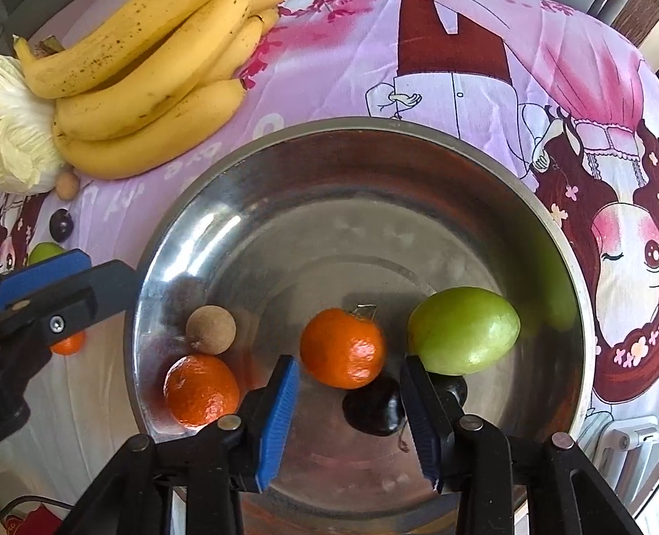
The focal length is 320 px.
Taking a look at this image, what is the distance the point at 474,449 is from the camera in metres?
0.063

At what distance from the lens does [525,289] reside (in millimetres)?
135

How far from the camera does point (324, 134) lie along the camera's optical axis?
0.139m

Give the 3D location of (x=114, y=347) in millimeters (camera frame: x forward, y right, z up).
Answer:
(180, -153, -55)

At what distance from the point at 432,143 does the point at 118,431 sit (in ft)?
0.892

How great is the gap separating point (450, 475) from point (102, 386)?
236mm

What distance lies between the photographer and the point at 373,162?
0.149m

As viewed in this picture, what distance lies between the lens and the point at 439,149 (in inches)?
5.11

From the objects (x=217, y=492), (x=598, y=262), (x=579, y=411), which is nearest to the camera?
(x=217, y=492)

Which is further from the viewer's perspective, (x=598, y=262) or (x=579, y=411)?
(x=598, y=262)

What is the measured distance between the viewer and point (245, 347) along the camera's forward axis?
163 millimetres

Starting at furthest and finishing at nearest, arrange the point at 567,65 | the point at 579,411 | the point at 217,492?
the point at 567,65, the point at 579,411, the point at 217,492

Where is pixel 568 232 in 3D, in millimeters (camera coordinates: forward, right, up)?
(139, 133, 21)

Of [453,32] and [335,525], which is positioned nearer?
[335,525]

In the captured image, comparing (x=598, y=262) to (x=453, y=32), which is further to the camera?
(x=453, y=32)

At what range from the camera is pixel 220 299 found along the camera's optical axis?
0.169 m

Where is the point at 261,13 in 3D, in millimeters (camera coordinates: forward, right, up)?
(179, -55, 195)

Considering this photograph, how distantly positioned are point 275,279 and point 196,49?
0.481 ft

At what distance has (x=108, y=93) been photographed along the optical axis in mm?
145

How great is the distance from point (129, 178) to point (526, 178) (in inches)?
10.79

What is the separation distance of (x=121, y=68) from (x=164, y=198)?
101mm

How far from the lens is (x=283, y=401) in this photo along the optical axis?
0.097 meters

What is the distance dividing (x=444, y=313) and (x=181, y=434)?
0.157 metres
